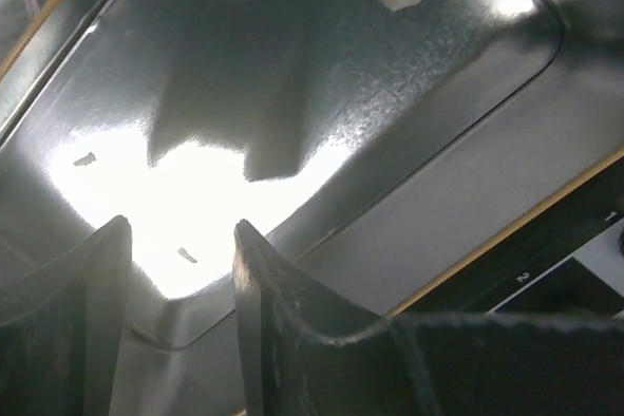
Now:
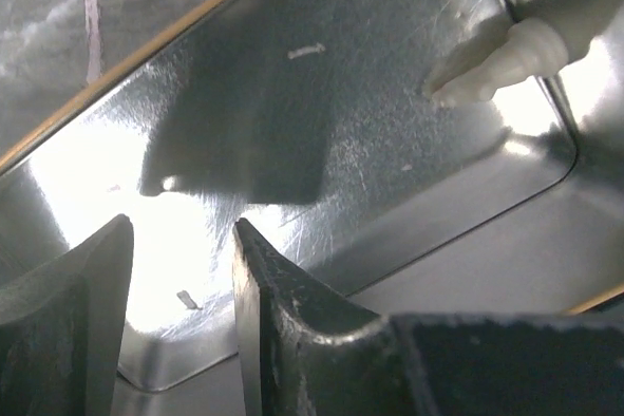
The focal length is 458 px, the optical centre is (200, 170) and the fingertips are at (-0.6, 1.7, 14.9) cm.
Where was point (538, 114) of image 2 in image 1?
out of view
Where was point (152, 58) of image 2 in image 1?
[94, 20]
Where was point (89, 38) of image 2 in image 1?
[32, 18]
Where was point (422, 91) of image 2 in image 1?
out of view
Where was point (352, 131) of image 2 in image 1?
[311, 57]
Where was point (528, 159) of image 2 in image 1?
[508, 45]
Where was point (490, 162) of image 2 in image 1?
[466, 57]
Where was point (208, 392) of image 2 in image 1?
[229, 339]
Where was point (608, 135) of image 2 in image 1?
out of view
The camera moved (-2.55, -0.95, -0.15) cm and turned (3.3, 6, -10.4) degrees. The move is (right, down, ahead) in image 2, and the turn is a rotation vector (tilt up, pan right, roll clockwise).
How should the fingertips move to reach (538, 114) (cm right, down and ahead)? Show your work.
In image 1: out of view, so can't triangulate
Depth by eye ≈ 14.4 cm
Right of the camera ≈ 10.8 cm
Down from the camera ≈ -1.8 cm
Offset = (right, down, depth) − fingertips = (10.8, -1.8, 14.4) − (-0.6, 1.7, 14.9) = (11.4, -3.5, -0.5) cm
Is that point where the fingertips would close? no
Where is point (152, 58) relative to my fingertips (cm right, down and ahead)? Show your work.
In image 1: (94, 20)
Lens distortion: small
Without the rotation = (94, 20) rotated by (-3.3, -6, 10.4) degrees = (72, 24)
Parallax in x = 72 − 152 = -80 px
Pixels from centre = 72 − 200 = -128 px
Depth = (focal length × move right − pixels from centre × move ahead) / parallax = (458 × (-2.55) − (-128) × (-0.15)) / (-80) = (-1167.9 − 19.2) / (-80) = -1187.1 / (-80) = 14.8 cm
Right of the camera = (x − centre x) × depth / focal length = (152 − 200) × 14.8 / 458 = -1.6 cm
Down from the camera = (y − centre y) × depth / focal length = (58 − 170) × 14.8 / 458 = -3.6 cm
Offset = (right, down, depth) − fingertips = (-1.6, -3.6, 14.8) − (-0.6, 1.7, 14.9) = (-1.0, -5.3, -0.1) cm
Is that point where the fingertips would close? no
